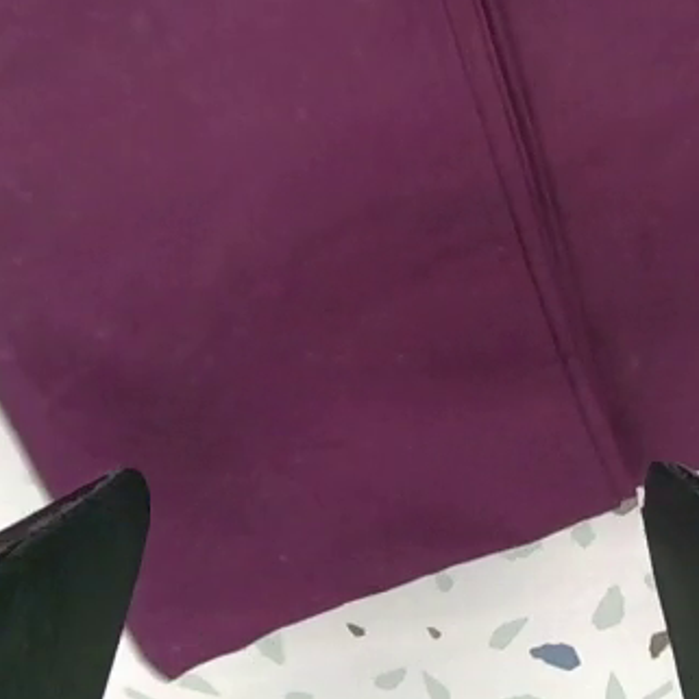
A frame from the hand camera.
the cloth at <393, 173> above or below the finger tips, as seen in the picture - above
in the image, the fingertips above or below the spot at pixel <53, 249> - below
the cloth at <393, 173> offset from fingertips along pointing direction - 10.6 cm
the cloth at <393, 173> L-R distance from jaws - 0.5 cm left
